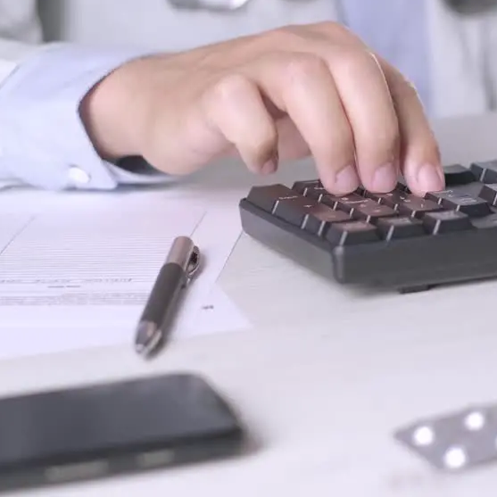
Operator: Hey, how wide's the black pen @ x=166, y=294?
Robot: 1.0 cm
